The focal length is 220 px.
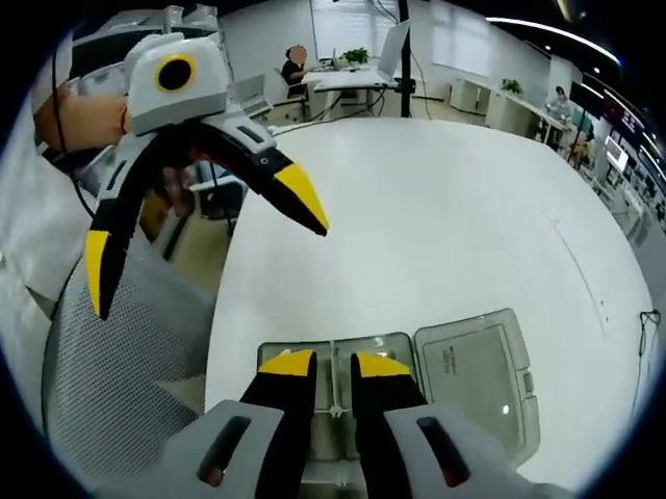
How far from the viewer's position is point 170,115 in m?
0.094

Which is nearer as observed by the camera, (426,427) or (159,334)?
(426,427)

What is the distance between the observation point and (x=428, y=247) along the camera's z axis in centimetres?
25.2

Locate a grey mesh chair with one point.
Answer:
[126, 364]

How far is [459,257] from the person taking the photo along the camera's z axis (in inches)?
9.41

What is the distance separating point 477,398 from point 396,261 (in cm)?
17.0

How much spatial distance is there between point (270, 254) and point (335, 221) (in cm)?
9.6

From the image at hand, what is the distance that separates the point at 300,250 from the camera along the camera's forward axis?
0.267 m

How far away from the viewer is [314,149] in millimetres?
443

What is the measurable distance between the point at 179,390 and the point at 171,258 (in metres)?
1.596

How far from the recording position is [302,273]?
24.5cm

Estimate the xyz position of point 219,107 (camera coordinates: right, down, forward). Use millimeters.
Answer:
(-82, -106, 116)

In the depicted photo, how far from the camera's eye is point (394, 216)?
28.9cm

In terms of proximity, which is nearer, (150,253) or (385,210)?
(150,253)

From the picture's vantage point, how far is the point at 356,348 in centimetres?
15.9

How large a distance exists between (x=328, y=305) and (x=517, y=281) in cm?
24.1

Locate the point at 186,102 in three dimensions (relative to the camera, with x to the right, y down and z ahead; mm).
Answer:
(-96, -99, 93)
